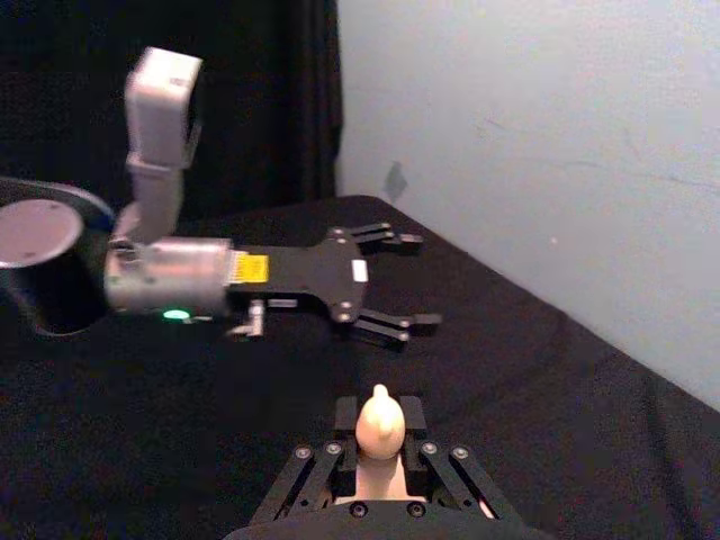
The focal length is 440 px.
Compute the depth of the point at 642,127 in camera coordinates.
0.390 metres.

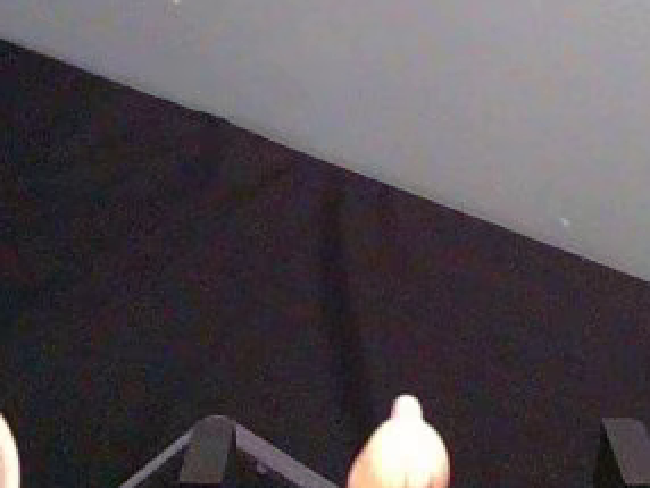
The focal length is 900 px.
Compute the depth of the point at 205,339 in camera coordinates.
0.417 metres.

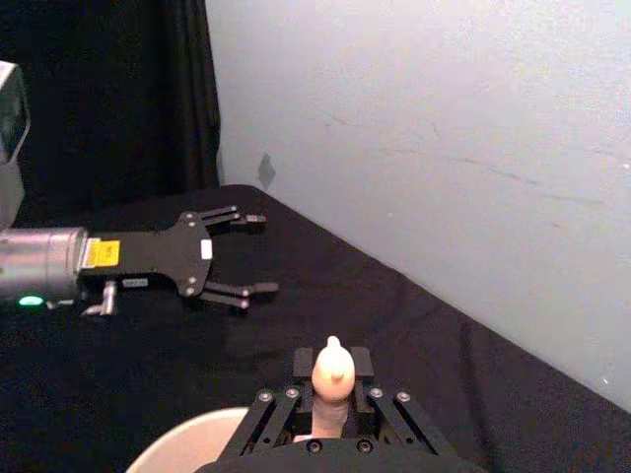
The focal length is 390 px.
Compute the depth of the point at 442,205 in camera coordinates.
0.458 metres.

